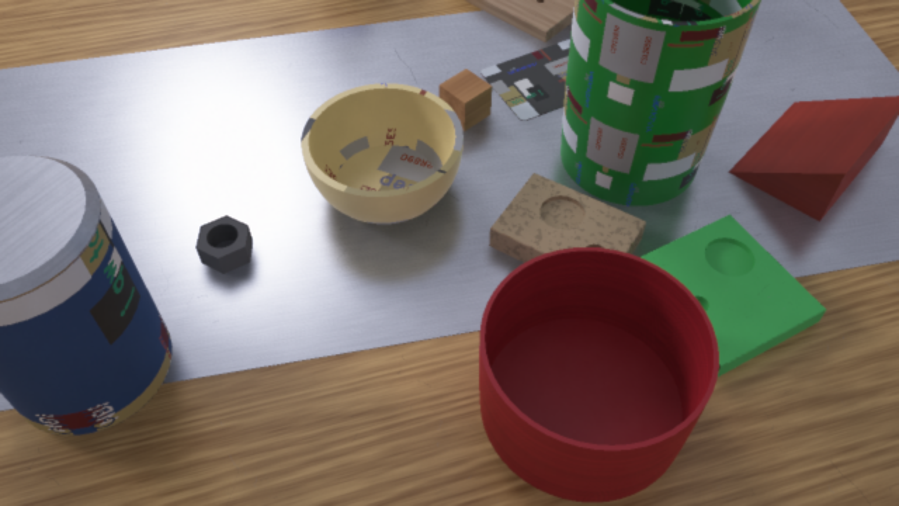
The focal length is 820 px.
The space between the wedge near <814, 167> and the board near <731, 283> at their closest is 3.7 cm.
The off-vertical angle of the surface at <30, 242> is 90°.
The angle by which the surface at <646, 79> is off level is 89°.
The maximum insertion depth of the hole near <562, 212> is 0.3 cm.
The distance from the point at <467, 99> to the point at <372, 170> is 6.9 cm.
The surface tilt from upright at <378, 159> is 90°.
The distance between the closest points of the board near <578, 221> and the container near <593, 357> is 1.3 cm.
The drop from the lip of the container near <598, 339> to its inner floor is 5.2 cm.
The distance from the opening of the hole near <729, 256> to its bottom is 0.4 cm.
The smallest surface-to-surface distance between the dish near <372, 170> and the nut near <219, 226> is 4.0 cm.
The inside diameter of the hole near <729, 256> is 2.5 cm.
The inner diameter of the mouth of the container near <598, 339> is 9.3 cm.
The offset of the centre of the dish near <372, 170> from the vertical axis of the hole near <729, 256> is 18.9 cm.
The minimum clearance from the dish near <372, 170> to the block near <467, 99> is 1.9 cm.
